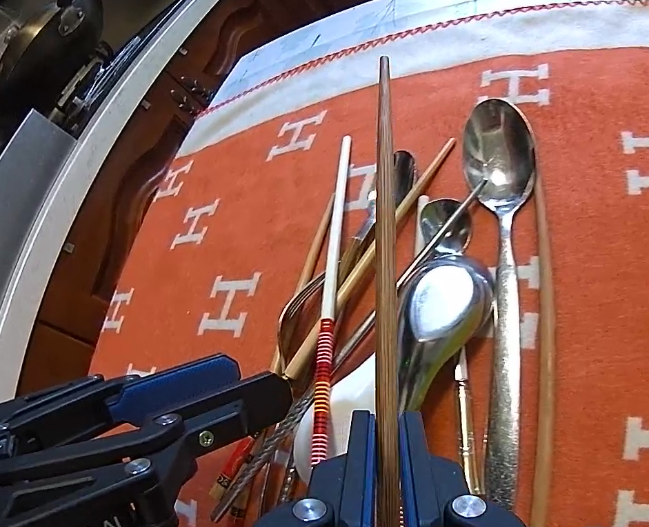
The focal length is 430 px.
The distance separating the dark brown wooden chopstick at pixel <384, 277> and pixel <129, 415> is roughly 4.4 inches.
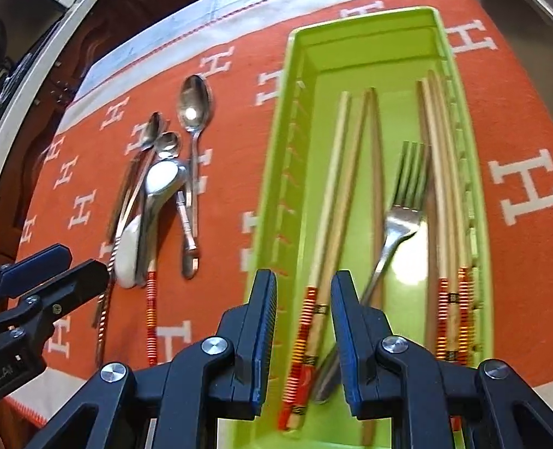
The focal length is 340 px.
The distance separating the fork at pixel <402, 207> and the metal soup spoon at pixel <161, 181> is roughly 7.7 inches.
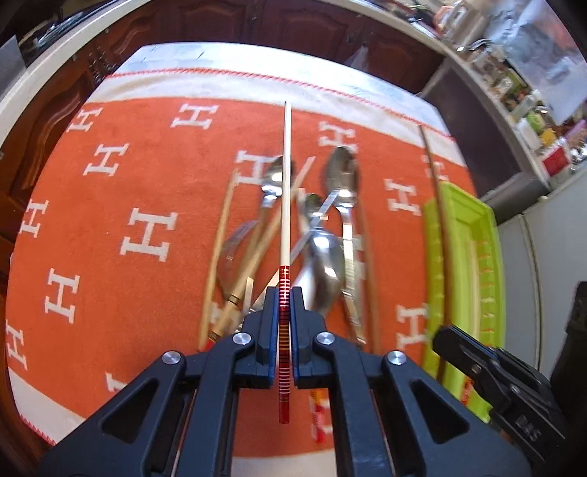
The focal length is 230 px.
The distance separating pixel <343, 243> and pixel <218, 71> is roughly 11.7 inches.
